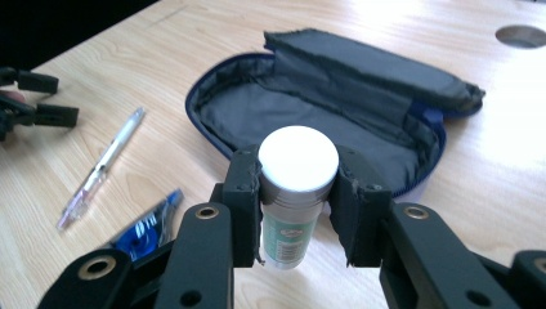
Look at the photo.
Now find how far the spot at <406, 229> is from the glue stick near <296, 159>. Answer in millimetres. 39
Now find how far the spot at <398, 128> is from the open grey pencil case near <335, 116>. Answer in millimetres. 57
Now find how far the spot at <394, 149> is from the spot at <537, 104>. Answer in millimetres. 142
